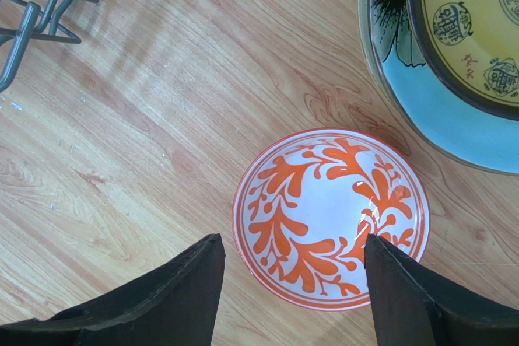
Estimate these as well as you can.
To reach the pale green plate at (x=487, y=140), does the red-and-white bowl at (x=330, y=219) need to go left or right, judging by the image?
Right.
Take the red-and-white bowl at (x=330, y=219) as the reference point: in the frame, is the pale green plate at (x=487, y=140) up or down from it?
Up.
